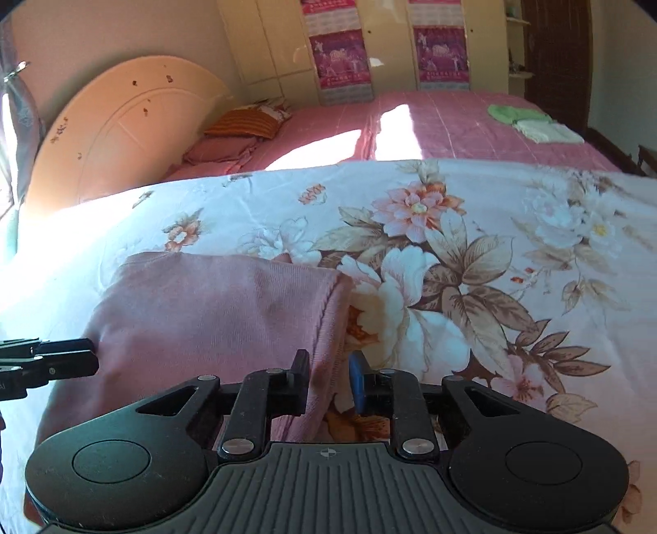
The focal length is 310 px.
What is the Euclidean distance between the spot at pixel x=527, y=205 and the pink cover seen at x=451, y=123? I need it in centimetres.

101.2 cm

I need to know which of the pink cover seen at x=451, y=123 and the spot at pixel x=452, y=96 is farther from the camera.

the spot at pixel x=452, y=96

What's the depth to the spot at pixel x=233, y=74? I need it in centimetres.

179.4 cm

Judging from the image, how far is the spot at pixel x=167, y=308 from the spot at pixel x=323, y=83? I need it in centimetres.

226.8 cm

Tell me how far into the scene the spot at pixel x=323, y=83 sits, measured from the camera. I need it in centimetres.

191.4 cm

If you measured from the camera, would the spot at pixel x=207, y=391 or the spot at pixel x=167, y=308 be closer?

the spot at pixel x=207, y=391

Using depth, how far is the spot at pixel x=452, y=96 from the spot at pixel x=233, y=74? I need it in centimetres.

153.5 cm

